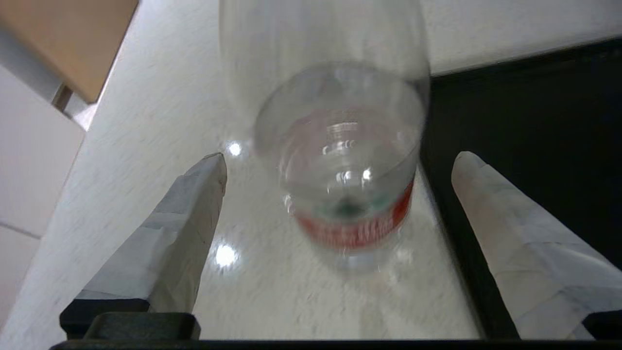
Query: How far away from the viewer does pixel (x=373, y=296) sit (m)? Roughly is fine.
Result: 0.21 meters.
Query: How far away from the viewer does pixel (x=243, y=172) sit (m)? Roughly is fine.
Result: 0.29 meters.
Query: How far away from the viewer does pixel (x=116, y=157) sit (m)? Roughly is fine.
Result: 0.33 meters.
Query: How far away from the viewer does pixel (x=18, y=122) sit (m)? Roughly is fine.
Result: 1.28 meters.
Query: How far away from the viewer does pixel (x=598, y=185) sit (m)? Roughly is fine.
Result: 0.22 meters.
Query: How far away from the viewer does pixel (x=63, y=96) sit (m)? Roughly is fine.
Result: 1.76 meters.
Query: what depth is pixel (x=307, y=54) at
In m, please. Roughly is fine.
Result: 0.37 meters.
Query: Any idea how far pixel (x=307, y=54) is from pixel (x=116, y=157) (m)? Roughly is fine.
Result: 0.24 meters.
